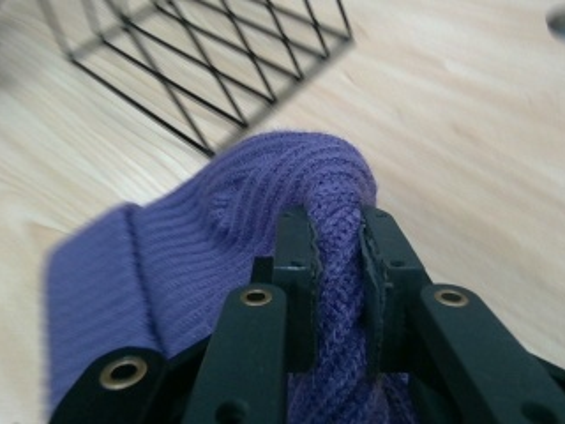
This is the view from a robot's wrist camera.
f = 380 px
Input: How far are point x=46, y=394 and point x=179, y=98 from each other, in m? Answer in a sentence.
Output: Taking depth into account, point x=46, y=394 and point x=179, y=98 are 0.211 metres apart.
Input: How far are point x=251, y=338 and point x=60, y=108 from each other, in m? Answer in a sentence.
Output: Taking depth into account, point x=251, y=338 and point x=60, y=108 are 0.322 metres apart.
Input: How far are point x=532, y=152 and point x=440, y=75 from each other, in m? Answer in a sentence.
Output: Taking depth into account, point x=532, y=152 and point x=440, y=75 are 0.089 metres apart.
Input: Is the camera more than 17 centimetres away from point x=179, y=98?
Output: Yes.
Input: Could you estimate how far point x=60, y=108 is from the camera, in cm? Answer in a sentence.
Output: Measured from the camera, point x=60, y=108 is 31.2 centimetres away.
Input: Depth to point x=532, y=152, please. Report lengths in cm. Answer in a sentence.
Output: Point x=532, y=152 has a depth from the camera of 23.7 centimetres.
